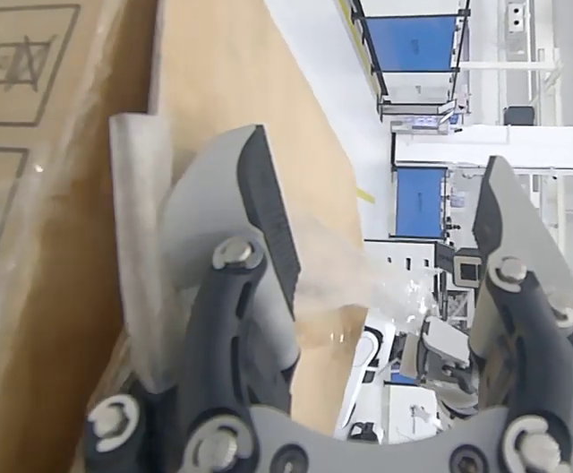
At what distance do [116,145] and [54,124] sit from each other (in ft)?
0.04

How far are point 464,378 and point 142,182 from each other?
12.50 inches

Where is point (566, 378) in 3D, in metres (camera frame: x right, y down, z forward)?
(0.045, 0.024, 0.065)

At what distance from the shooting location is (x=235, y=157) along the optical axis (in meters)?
0.10

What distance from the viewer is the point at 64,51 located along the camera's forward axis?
0.10 m

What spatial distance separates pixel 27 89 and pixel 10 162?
18mm

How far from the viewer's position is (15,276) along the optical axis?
93 mm

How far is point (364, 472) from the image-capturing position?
6.6 cm

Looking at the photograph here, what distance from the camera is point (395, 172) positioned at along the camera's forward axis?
8.04m

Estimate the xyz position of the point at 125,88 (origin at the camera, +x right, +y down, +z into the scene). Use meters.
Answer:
(-0.039, -0.036, 0.107)

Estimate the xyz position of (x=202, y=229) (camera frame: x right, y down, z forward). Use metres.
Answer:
(-0.017, -0.002, 0.097)

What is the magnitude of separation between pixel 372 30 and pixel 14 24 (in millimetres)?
4575

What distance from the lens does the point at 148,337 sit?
3.58 inches

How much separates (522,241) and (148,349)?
79mm

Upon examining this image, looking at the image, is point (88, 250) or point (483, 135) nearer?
point (88, 250)

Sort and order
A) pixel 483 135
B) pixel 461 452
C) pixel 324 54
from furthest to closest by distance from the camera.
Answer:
pixel 483 135, pixel 324 54, pixel 461 452

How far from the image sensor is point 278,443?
7.2 centimetres

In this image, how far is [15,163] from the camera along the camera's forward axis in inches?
3.85

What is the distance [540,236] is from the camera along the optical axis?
0.290 ft

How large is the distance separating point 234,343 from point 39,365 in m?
0.04

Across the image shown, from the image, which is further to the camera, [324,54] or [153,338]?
[324,54]

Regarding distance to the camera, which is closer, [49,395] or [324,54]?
[49,395]

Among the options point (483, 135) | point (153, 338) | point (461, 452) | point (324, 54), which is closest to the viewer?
point (461, 452)
